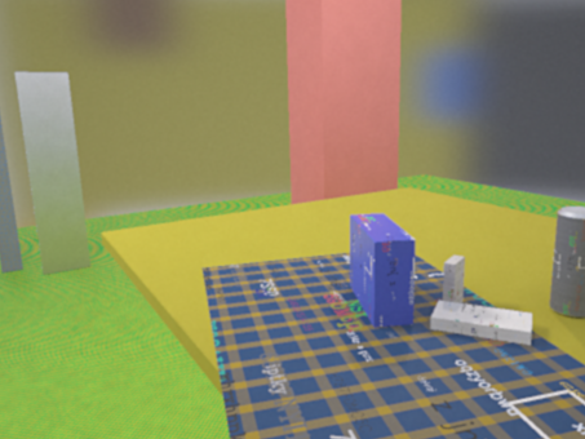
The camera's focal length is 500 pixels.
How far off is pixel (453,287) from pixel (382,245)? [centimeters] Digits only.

12.6

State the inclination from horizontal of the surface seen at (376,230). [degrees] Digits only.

1

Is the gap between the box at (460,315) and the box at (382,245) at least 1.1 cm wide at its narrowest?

yep

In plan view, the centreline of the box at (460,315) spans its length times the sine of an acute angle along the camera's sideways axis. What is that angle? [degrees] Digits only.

64

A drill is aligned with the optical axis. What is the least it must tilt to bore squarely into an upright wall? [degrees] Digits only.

14

